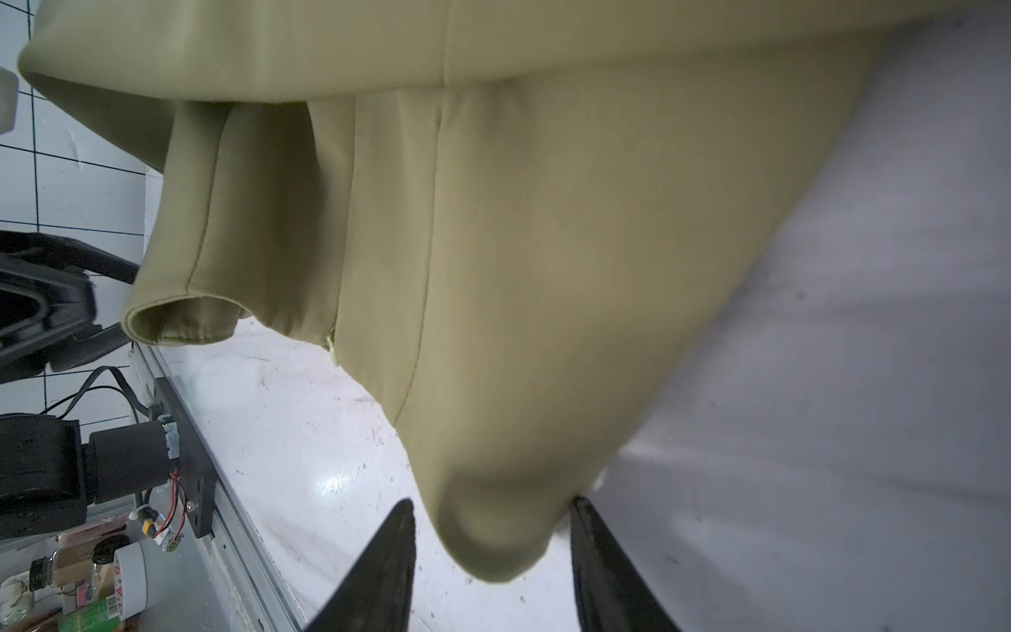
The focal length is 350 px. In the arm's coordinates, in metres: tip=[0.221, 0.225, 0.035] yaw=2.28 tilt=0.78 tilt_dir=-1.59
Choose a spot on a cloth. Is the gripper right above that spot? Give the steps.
Cloth: pixel (486, 194)
Where the gripper would land: (525, 496)
Gap right in the picture ≈ 0.003 m
Gap up in the picture ≈ 0.078 m
Picture right, in the arm's axes = (cos(yaw), sin(yaw)) = (cos(2.28), sin(2.28)) = (-0.651, 0.759)
Picture up, in the arm's axes = (-sin(yaw), cos(yaw)) = (-0.759, -0.651)
Move = gap right × picture right + gap up × picture up = 0.003 × (-0.651, 0.759) + 0.078 × (-0.759, -0.651) = (-0.061, -0.049) m
Goal = tip + move = (0.221, 0.225) + (-0.061, -0.049) = (0.160, 0.176) m
Distance to move = √((-0.061)² + (-0.049)²) = 0.078 m
Lined up (within 0.02 m)? 0.078 ≥ 0.02, so no
